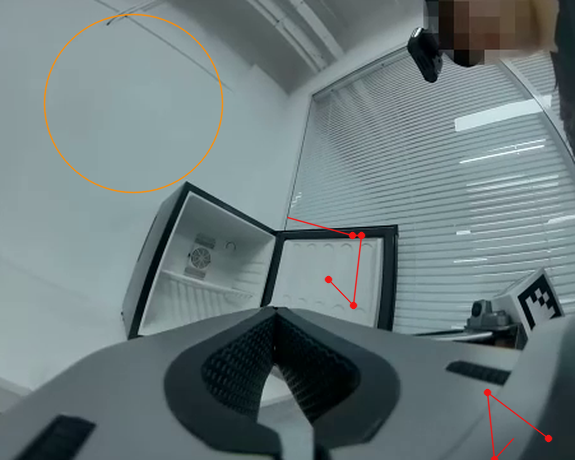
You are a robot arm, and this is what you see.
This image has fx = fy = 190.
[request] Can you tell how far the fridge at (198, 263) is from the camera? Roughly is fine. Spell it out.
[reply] seventy-two centimetres
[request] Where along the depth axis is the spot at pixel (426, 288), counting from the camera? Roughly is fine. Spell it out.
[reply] forty-eight centimetres
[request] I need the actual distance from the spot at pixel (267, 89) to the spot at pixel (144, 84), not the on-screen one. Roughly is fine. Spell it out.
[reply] ninety-eight centimetres
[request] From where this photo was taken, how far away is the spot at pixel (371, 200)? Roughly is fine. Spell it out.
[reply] sixty-nine centimetres
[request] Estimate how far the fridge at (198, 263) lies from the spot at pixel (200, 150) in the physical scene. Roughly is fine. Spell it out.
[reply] sixty centimetres
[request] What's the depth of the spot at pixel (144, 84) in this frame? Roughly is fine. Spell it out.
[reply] sixty-nine centimetres
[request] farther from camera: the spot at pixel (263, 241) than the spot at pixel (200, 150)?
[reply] no
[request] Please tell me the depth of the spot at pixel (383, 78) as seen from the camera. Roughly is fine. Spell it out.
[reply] eighty-eight centimetres
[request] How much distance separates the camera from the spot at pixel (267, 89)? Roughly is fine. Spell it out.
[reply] one hundred thirty-five centimetres
